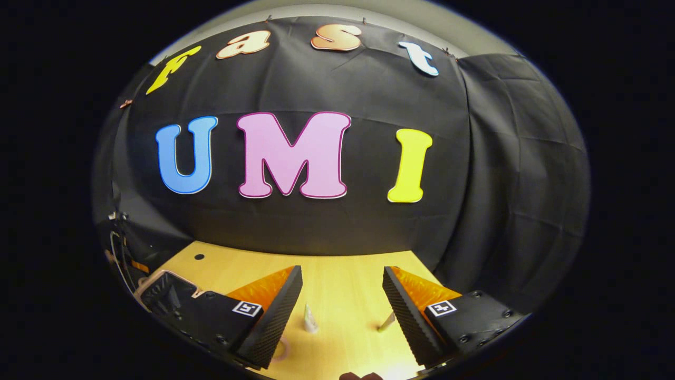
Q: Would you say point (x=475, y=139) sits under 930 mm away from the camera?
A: Yes
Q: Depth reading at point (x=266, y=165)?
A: 482 mm, roughly.
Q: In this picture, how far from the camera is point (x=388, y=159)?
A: Depth: 535 mm.
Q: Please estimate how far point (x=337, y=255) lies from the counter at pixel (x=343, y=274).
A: Just about 119 mm.
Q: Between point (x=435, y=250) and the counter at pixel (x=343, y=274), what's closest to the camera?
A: The closer one is the counter at pixel (x=343, y=274).
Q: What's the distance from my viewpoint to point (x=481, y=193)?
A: Estimated at 575 mm.
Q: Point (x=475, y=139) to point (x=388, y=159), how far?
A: About 516 mm, straight-line.
